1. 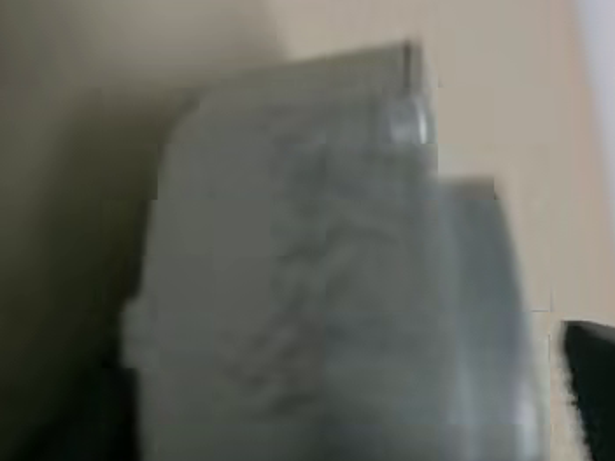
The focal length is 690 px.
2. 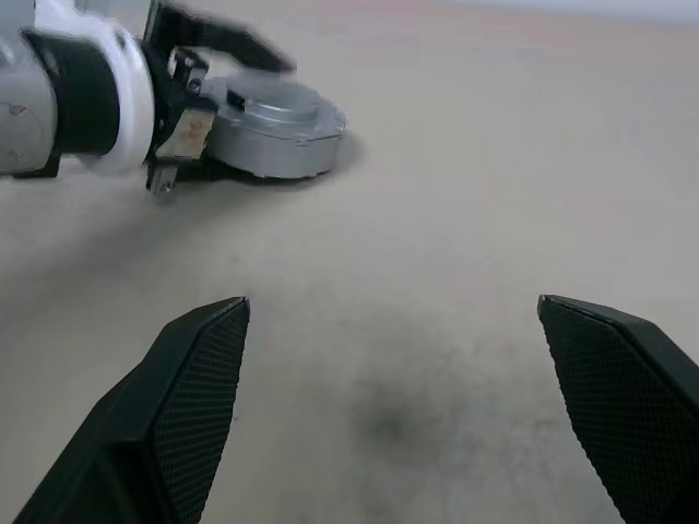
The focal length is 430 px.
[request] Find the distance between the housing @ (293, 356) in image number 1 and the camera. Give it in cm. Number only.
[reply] 6.5
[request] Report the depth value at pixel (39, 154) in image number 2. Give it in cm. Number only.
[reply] 17.1
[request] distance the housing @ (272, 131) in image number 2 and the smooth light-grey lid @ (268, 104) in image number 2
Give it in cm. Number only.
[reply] 1.5
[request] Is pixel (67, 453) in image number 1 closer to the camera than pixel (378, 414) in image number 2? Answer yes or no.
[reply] Yes
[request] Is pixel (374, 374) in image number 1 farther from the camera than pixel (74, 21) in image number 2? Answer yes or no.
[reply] No
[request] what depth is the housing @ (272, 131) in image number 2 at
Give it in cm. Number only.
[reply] 22.6
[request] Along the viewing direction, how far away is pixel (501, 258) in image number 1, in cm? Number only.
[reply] 7.9
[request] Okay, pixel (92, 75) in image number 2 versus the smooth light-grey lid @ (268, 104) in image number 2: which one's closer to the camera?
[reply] pixel (92, 75) in image number 2
